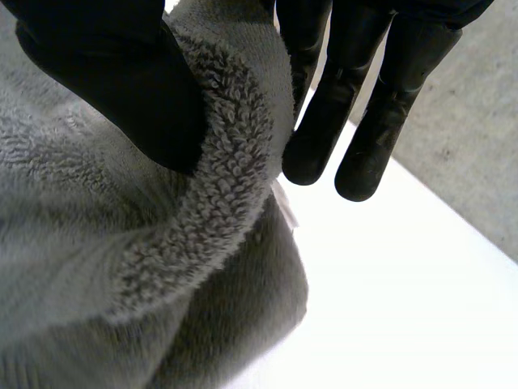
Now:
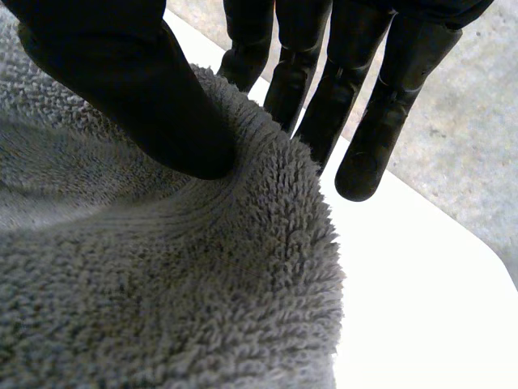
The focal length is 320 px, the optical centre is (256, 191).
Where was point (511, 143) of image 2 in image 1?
out of view
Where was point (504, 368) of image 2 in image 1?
out of view
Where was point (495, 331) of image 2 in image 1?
out of view
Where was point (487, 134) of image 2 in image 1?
out of view
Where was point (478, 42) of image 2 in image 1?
out of view
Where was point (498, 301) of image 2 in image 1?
out of view
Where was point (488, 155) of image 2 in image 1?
out of view
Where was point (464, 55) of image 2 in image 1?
out of view
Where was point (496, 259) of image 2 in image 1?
out of view
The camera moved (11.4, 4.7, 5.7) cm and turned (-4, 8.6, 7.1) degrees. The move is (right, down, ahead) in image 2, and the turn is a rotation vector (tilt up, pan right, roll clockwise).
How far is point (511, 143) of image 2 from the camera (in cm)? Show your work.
Same point in image 1: out of view, so can't triangulate
Depth by eye ~ 53.7 cm
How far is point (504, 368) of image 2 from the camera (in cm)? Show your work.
Same point in image 1: out of view, so can't triangulate
Depth by eye ~ 31.3 cm
